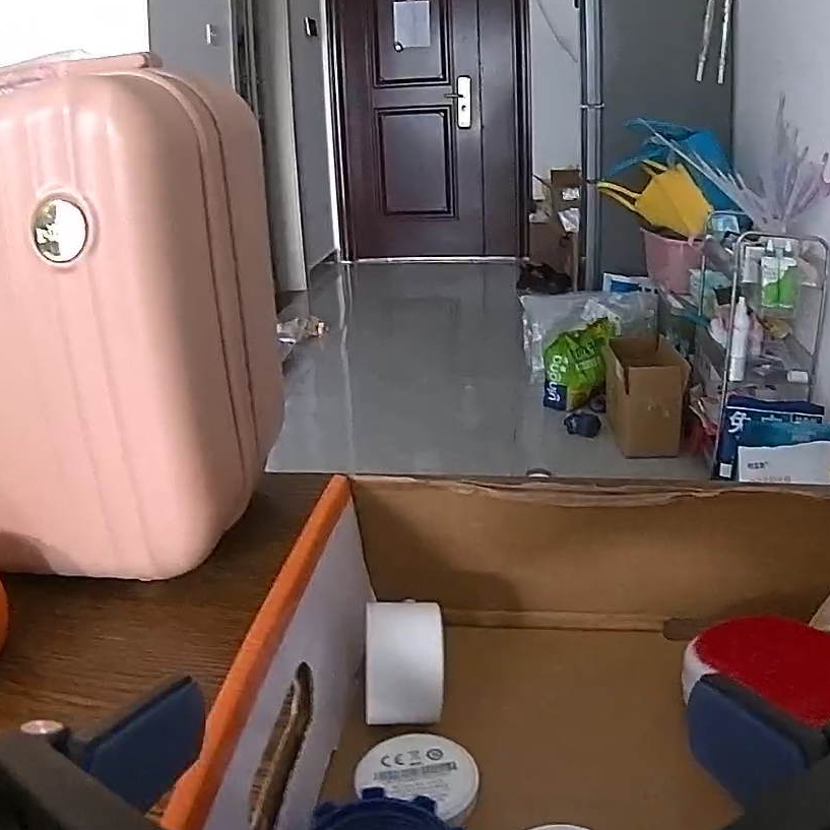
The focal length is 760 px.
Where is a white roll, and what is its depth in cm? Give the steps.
Location: (403, 631)
Edge pixels: (404, 602), (404, 723)
Size in the image = 723 - 602 = 121 px
Actual size ≈ 4.2 cm
Distance from the camera = focal length × actual size / size in the image = 760 × 4.2 / 121 = 26.4 cm
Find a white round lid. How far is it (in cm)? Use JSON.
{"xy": [438, 768], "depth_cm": 24.1}
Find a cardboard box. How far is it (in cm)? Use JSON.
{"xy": [646, 374], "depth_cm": 202.8}
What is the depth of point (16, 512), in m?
0.322
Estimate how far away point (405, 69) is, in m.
3.990
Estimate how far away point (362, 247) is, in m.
4.558
